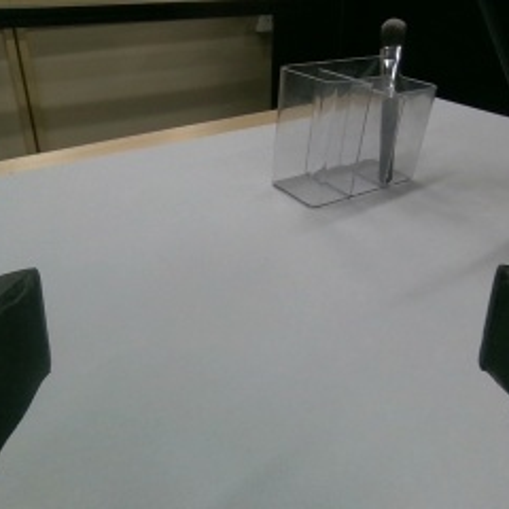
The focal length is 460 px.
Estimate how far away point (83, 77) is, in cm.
146.7
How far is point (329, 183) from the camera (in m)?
0.371
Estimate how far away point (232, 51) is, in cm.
172.2
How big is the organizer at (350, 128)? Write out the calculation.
Physical span ≈ 13.3 cm
Edge pixels: (276, 132), (425, 132)
Apparent span = 425 - 276 = 149 px
